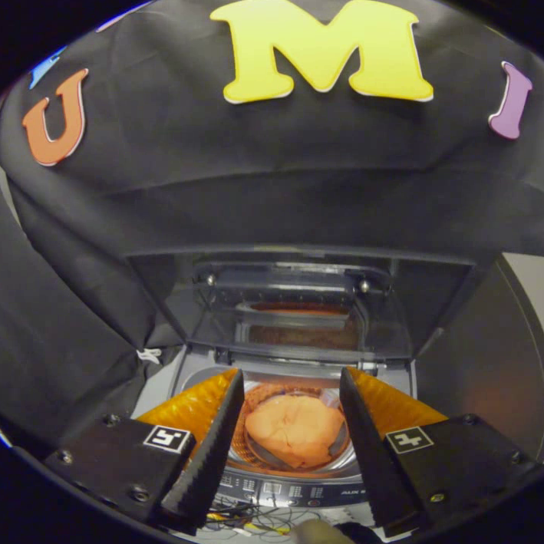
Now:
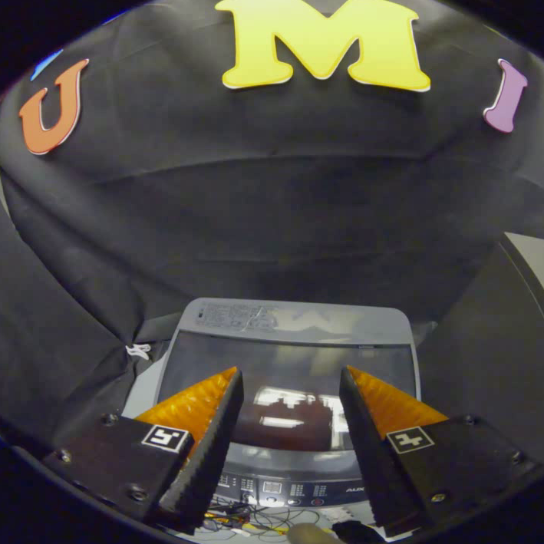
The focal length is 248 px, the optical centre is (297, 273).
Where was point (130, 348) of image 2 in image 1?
[140, 353]
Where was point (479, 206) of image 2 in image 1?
[485, 214]
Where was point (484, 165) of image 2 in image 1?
[490, 173]
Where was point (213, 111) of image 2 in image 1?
[216, 125]
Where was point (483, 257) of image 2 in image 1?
[490, 265]
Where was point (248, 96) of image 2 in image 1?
[251, 109]
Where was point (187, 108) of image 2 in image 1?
[191, 123]
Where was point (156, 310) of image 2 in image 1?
[166, 316]
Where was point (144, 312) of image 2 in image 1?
[155, 318]
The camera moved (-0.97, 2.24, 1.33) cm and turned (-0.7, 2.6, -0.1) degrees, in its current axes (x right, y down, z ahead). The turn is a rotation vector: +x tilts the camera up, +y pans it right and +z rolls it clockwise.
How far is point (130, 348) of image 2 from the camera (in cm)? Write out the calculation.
Match in image 1: (140, 353)
Lens distortion: too large to triangulate
Depth ≈ 95.0 cm
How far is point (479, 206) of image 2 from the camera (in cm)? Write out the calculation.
Match in image 1: (485, 214)
Lens distortion: too large to triangulate
Depth ≈ 50.2 cm
